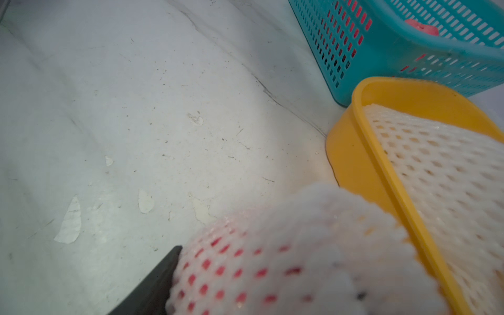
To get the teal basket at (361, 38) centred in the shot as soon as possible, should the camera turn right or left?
right

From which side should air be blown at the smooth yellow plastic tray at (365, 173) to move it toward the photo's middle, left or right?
right

